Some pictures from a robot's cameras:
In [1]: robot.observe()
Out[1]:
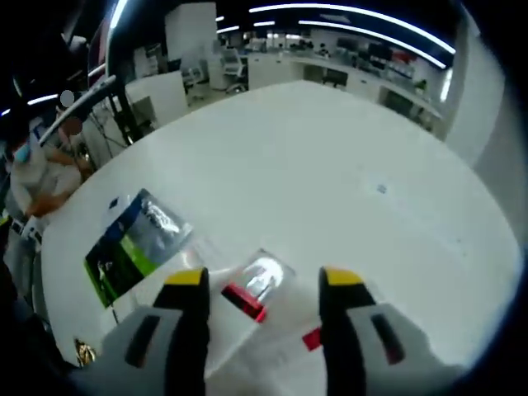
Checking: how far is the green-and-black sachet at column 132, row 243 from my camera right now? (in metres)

0.161 m

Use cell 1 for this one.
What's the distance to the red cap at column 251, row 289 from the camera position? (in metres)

0.142 m

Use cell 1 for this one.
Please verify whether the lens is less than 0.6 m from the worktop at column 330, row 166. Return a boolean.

True

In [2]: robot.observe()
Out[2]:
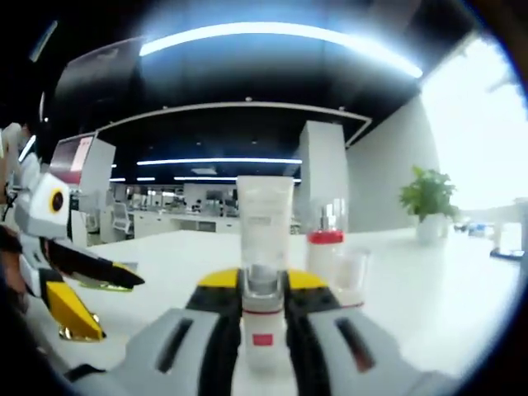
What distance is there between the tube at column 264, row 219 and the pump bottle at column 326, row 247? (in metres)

0.068 m

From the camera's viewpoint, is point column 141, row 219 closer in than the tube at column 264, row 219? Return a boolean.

False

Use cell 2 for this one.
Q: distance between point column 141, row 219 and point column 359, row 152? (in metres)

4.735 m

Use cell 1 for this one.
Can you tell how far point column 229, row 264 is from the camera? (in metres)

0.157 m

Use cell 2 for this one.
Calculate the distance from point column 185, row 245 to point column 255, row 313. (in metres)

0.617 m

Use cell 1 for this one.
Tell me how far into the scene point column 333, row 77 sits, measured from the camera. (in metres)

2.334 m

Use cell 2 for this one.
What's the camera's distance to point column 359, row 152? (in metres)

3.558 m

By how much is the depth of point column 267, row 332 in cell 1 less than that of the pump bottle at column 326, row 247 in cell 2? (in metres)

0.042 m

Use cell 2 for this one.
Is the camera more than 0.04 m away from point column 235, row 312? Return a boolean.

True

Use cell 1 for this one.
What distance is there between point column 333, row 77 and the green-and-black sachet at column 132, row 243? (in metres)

3.322 m

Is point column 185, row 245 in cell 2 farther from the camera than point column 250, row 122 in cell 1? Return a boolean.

True

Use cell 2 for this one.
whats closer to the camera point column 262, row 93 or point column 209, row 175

Point column 262, row 93

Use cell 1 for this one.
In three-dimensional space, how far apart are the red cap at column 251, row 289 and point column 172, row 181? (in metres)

0.189 m

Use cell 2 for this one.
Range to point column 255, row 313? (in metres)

0.095 m

